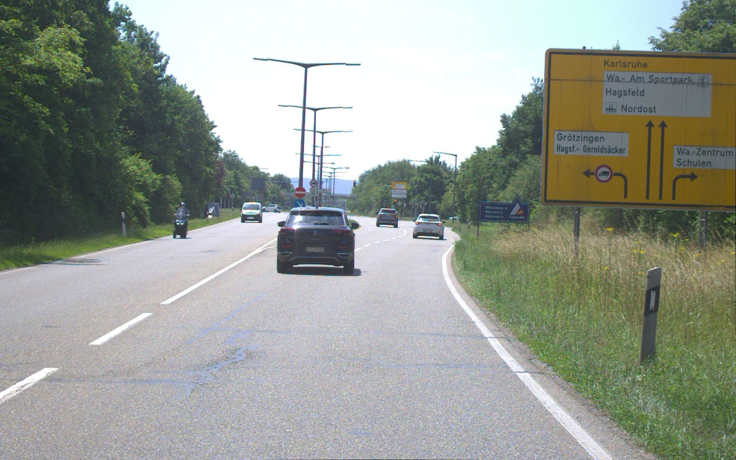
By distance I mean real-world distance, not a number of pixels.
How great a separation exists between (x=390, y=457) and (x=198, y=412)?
85.2 inches

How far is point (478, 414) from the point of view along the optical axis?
32.2ft

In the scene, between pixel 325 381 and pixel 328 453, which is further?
pixel 325 381

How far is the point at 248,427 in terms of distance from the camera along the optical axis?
9088mm

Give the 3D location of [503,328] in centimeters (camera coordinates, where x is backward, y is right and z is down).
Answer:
(-1704, 179, 133)

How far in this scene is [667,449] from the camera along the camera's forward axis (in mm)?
8187

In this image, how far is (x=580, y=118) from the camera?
2625 cm

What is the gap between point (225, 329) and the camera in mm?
16080

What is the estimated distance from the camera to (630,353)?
1397 cm

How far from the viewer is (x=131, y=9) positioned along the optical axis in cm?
6224

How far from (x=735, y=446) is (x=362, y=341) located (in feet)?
24.2

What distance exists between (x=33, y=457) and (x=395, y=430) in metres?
2.47

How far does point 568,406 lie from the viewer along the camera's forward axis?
1031 centimetres

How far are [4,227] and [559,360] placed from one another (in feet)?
115

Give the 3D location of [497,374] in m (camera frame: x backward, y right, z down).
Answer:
(-12.27, 1.23, 1.39)

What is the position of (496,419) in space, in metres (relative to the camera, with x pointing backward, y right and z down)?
(-9.53, 0.95, 1.40)

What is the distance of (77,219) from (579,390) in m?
49.8

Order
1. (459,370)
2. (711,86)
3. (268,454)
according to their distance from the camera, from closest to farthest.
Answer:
(268,454)
(459,370)
(711,86)

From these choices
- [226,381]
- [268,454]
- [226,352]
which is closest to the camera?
[268,454]

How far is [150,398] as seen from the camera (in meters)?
10.2

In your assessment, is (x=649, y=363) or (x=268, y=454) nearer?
(x=268, y=454)

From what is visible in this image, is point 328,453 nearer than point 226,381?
Yes

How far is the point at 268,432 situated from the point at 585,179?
18307 mm
